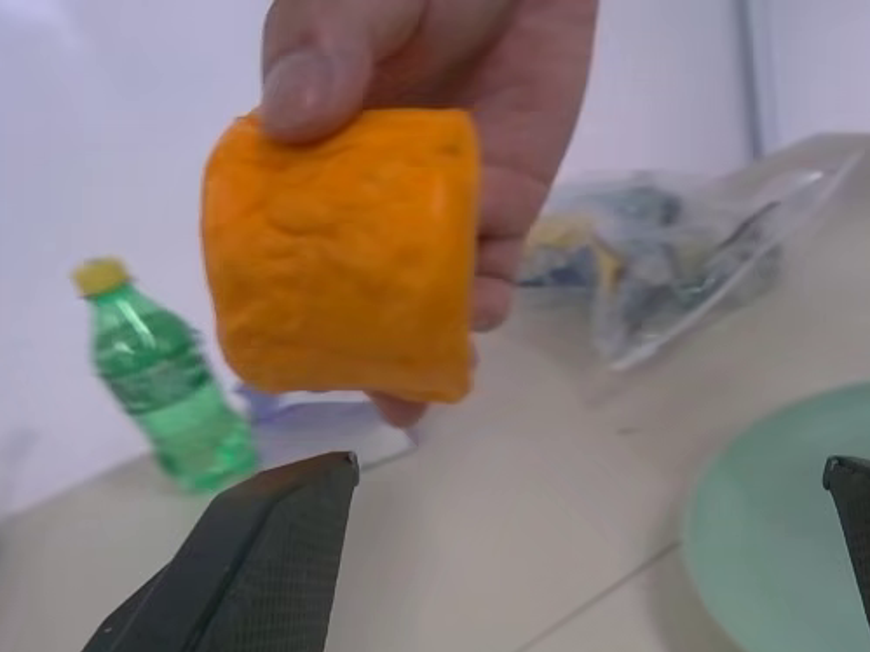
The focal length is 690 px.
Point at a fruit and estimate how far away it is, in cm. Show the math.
Position in the image: (349, 251)
Opposite edges: (203, 247), (473, 258)
Span in the image = sqrt((473 - 203)^2 + (258 - 247)^2) = 270 px
Actual span: about 4.7 cm
Depth = focal length * actual span / span in the image = 690 * 4.7 / 270 = 12.0 cm
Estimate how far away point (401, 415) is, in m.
0.170
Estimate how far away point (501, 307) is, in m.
0.192
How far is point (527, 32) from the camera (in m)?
0.175
